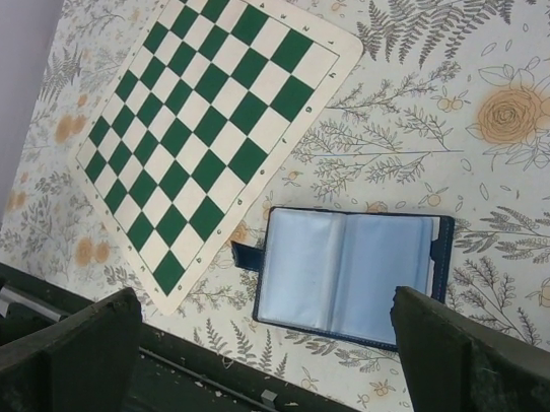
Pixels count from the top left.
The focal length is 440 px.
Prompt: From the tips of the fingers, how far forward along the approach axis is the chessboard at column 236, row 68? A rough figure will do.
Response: 37 cm.

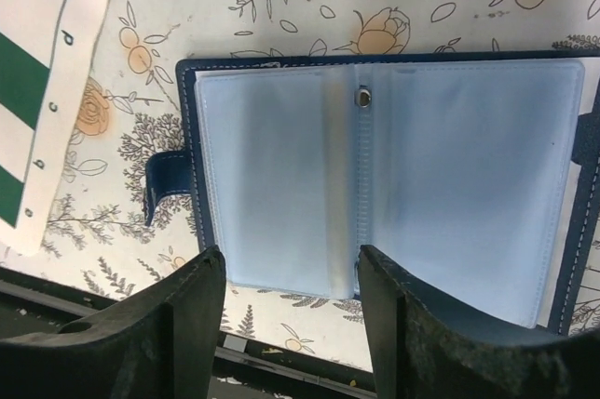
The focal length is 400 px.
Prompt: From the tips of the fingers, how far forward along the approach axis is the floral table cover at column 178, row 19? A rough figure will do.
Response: 8 cm.

